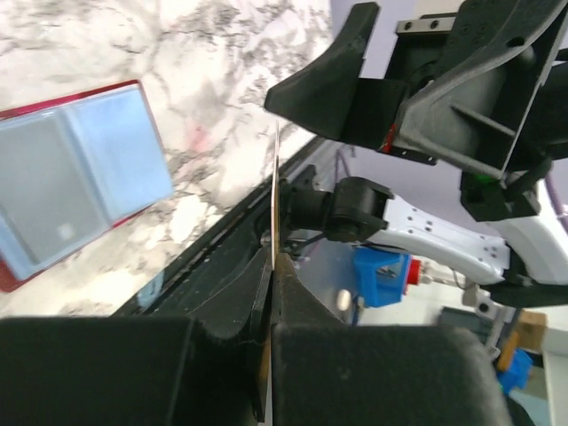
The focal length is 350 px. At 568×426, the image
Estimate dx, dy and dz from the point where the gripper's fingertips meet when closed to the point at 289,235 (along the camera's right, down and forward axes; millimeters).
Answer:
(12, 11, 413)

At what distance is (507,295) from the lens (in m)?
0.487

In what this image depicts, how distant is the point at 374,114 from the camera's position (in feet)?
0.805

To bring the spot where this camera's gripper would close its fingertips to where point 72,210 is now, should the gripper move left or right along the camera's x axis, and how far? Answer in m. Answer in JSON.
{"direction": "left", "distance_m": 0.146}

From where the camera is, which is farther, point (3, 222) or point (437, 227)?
point (437, 227)

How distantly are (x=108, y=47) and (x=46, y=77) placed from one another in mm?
57

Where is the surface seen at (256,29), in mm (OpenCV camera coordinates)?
(-38, -236, 434)

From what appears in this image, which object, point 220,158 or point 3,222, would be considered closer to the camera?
point 3,222

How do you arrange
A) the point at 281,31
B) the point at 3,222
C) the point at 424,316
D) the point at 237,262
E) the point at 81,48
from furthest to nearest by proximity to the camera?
the point at 424,316
the point at 281,31
the point at 237,262
the point at 81,48
the point at 3,222

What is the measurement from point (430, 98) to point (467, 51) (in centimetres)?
8.7

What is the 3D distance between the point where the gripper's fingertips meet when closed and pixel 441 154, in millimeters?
94

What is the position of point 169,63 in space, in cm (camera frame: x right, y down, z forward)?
(-10.8, -14.3, 32.1)

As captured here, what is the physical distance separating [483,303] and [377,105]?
0.747m

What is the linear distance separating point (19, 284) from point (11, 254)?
2.3 cm

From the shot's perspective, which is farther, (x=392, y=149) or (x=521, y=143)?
(x=521, y=143)

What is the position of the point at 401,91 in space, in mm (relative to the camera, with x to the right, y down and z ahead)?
(77, -84, 232)

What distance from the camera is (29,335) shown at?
0.032 meters

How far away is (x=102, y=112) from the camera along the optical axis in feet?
0.845

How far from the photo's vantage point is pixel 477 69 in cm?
15.8

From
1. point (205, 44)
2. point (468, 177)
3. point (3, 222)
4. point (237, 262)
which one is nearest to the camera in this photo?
point (3, 222)

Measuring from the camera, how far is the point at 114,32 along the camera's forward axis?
0.270 m

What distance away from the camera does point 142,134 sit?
0.932 ft

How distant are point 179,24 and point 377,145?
0.227m

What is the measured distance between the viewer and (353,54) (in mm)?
241

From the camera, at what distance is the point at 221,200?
0.411 m

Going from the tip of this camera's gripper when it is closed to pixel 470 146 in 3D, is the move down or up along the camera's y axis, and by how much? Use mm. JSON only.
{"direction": "up", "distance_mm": 56}

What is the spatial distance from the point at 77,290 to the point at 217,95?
24.1 cm
